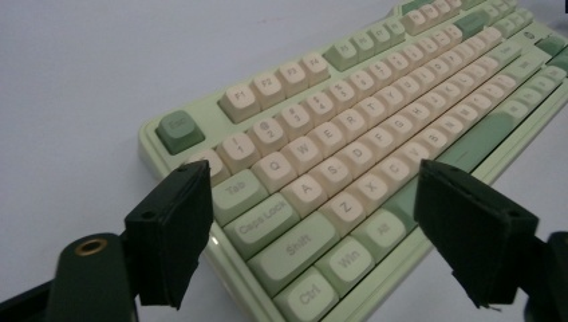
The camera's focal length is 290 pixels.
What's the additional depth of the spot at (473, 77) compared with the keyboard at (375, 113)?
A. 2.0 cm
B. 3.4 cm
B
Do you think the spot at (371, 193) or the spot at (145, 39) is closer to the camera?
A. the spot at (145, 39)
B. the spot at (371, 193)
B
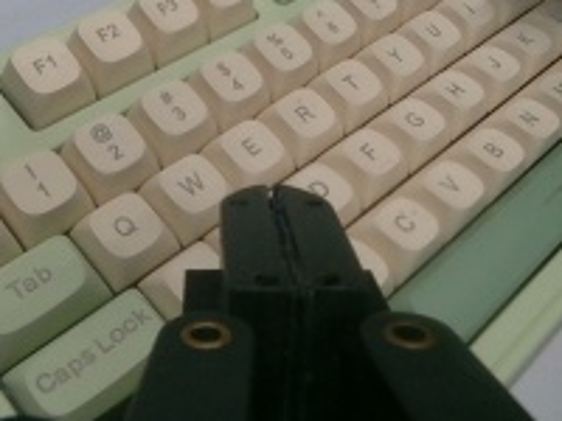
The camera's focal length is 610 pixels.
What's the additional depth of the spot at (304, 9) compared with the keyboard at (74, 130)?
A. 20.4 cm
B. 9.4 cm
C. 4.3 cm
D. 2.0 cm
C
Do you think the spot at (375, 18) or the spot at (116, 105) is closer to the camera?
A. the spot at (116, 105)
B. the spot at (375, 18)
A
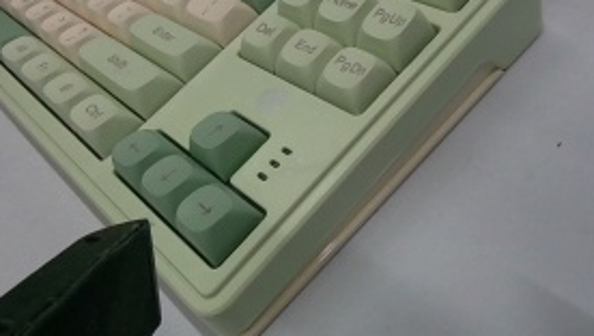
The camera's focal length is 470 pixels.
What's the additional depth of the spot at (82, 63) compared with the arrow keys at (186, 175)?
A. 9.3 cm
B. 5.7 cm
B
Do you think the spot at (272, 240) or the spot at (125, 95) is closer to the camera?
A. the spot at (272, 240)
B. the spot at (125, 95)
A
